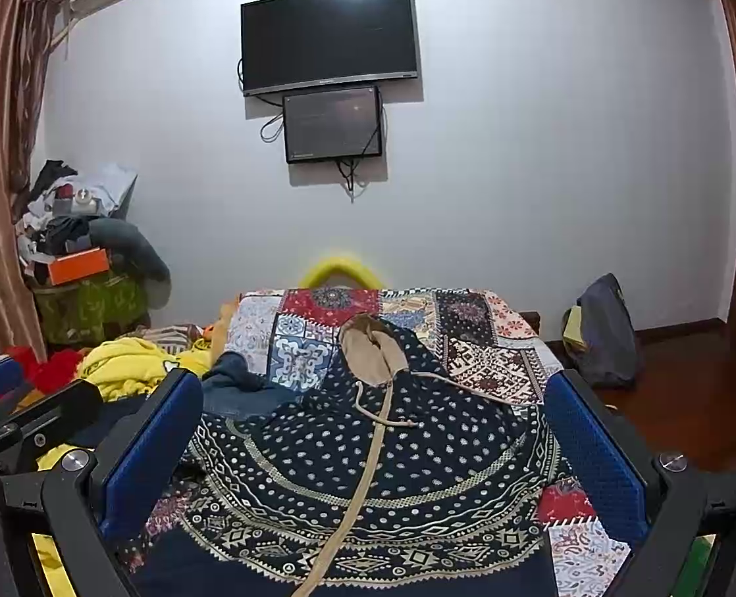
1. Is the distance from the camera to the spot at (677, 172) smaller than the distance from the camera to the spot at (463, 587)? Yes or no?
no
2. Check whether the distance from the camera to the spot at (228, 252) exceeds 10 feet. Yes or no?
no
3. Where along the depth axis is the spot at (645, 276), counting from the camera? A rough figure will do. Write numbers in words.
six feet
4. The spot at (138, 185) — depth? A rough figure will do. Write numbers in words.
six feet
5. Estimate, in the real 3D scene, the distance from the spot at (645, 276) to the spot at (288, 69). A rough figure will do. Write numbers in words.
six feet
